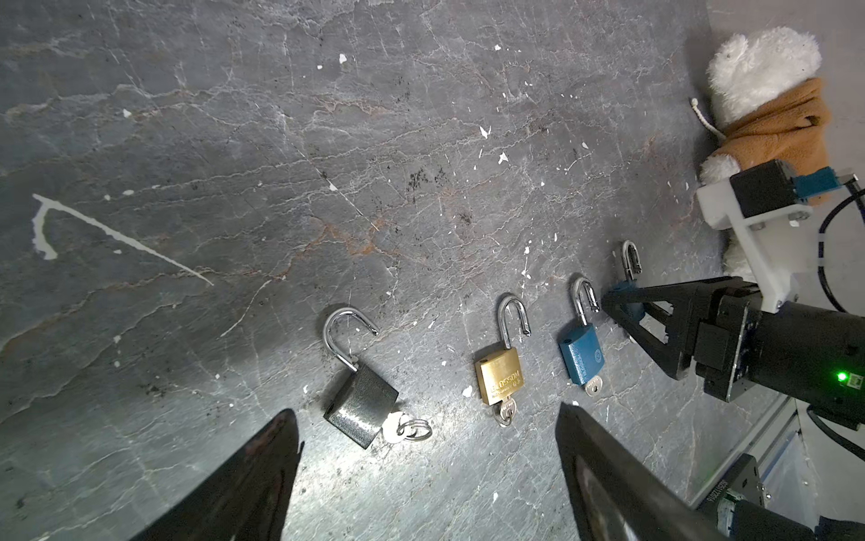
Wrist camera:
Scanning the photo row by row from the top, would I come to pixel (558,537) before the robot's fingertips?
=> No.
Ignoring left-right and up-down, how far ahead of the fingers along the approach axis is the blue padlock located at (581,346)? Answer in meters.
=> 0.128 meters ahead.
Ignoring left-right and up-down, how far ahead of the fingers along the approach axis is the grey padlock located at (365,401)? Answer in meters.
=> 0.053 meters ahead.
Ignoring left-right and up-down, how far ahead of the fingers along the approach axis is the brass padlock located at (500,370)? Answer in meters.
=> 0.094 meters ahead.
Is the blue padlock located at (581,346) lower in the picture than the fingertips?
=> No.
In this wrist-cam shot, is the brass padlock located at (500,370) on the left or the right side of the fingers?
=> Right, I think.
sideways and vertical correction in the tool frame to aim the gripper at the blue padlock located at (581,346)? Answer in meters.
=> To center the blue padlock located at (581,346) on the tool axis, the gripper moves 0.125 meters to the right and 0.085 meters down.
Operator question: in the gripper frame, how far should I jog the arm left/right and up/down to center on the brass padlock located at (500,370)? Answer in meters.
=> Move 0.050 meters to the right and 0.074 meters down.
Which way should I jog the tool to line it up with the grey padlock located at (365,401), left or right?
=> Left, as far as I can tell.
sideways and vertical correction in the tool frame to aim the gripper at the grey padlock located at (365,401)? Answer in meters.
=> In the tool frame, pointing the fingers straight at the grey padlock located at (365,401) calls for a shift of 0.035 meters to the left and 0.051 meters down.
